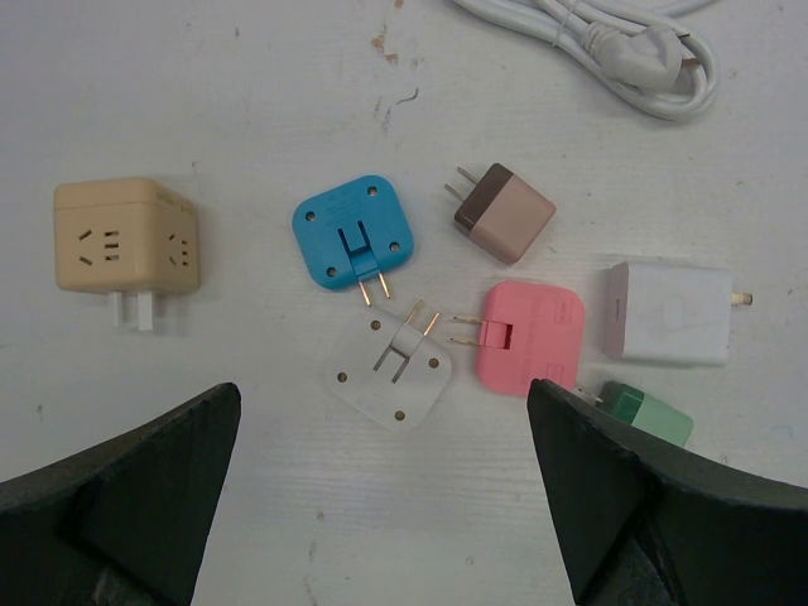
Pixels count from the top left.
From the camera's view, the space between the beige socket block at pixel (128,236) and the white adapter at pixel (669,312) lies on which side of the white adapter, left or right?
left
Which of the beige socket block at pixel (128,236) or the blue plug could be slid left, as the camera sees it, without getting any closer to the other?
the beige socket block
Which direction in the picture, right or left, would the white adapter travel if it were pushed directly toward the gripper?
left
